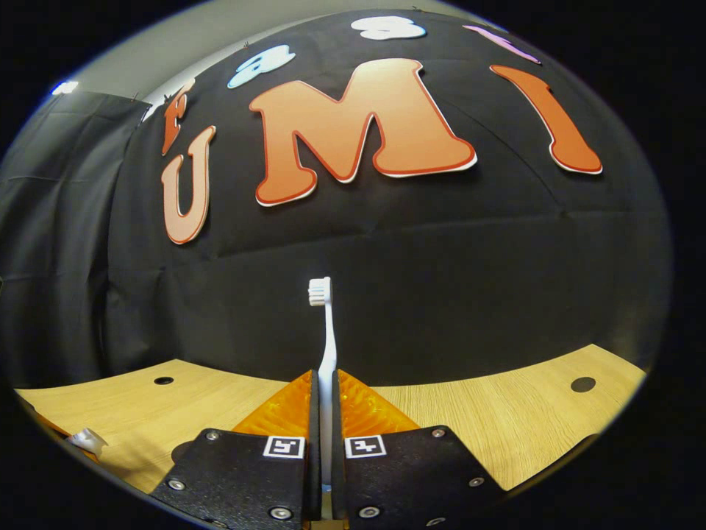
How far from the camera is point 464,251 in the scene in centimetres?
30.4

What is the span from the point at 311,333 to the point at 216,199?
0.362 metres

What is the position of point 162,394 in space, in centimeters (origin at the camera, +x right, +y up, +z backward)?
(-39.6, -32.1, -30.2)

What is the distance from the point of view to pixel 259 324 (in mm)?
421

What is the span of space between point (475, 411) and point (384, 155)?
44.7 cm

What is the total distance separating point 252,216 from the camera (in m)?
0.391

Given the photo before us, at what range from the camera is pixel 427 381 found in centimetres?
35.2

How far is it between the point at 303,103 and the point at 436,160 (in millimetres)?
265

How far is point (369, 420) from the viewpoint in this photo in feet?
0.270

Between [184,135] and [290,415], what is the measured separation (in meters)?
0.777

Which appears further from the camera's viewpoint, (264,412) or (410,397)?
(410,397)

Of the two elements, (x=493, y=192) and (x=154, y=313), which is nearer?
(x=493, y=192)

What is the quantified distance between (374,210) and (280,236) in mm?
165

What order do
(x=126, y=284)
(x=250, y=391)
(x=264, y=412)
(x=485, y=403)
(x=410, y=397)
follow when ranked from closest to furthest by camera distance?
(x=264, y=412)
(x=485, y=403)
(x=410, y=397)
(x=250, y=391)
(x=126, y=284)

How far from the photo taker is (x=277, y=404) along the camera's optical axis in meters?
0.093

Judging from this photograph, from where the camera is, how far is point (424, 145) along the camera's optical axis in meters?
0.289

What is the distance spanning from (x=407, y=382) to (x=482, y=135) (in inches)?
18.58

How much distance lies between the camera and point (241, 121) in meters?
0.371

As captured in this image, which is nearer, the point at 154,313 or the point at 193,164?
the point at 193,164

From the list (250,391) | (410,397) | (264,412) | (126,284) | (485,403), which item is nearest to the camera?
(264,412)

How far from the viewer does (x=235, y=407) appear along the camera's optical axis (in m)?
0.311

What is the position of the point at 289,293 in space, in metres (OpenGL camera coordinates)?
(-0.109, -0.055, -0.391)

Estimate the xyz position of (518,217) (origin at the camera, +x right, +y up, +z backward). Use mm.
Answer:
(243, 78, -271)
